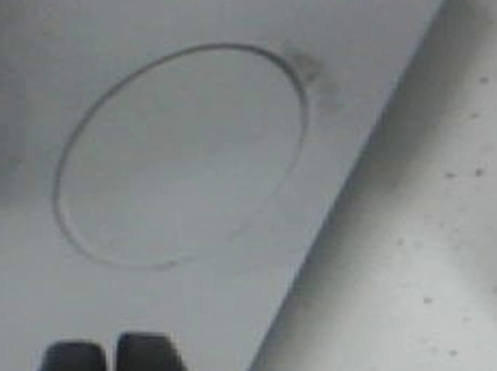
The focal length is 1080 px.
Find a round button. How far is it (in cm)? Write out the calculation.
Position in the image: (173, 165)
Endpoints: (60, 221), (298, 94)
Size in the image = √((298 − 60)² + (221 − 94)²) = 270 px
True size ≈ 3.2 cm
Depth = focal length × true size / size in the image = 1080 × 3.2 / 270 = 12.8 cm
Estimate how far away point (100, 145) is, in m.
0.124
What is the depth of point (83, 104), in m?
0.120
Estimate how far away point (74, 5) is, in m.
0.112
